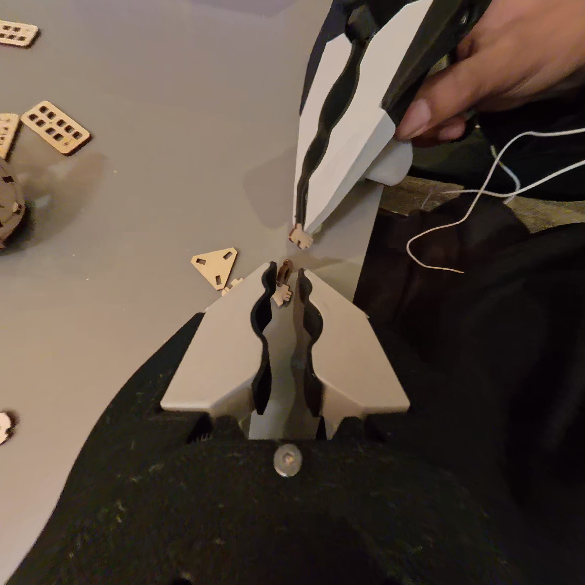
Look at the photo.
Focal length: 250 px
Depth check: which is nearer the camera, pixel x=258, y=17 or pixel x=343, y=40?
pixel x=343, y=40

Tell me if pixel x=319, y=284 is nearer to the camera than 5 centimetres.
no

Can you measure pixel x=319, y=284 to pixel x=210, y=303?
approximately 7.6 centimetres

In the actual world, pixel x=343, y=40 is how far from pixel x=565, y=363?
approximately 19.2 centimetres

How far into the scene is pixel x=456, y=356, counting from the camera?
approximately 14.1 centimetres

